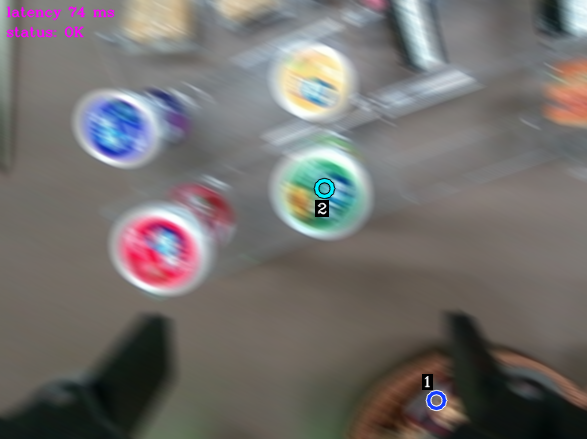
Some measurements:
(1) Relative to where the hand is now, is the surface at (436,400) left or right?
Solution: right
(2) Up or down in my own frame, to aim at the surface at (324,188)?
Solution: up
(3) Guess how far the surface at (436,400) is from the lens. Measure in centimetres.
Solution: 48.1
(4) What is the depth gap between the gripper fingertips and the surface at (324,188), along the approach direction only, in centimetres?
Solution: 13.2
